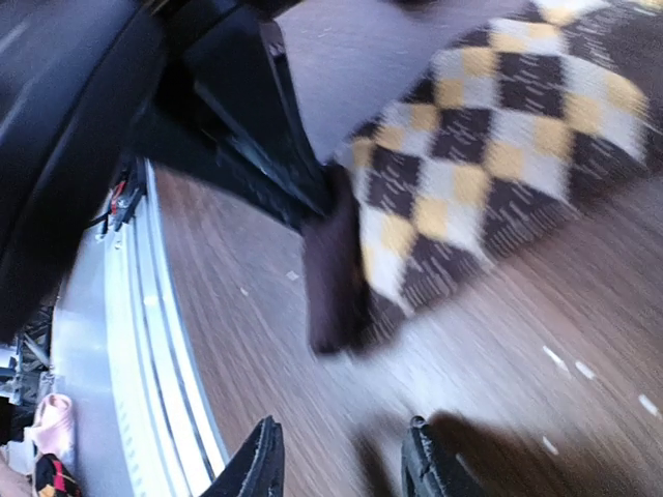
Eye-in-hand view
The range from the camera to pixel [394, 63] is 148 millimetres.
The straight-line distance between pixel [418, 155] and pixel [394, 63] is 64 millimetres.
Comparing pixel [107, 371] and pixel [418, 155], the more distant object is pixel [107, 371].
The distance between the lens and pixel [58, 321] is 569 millimetres.
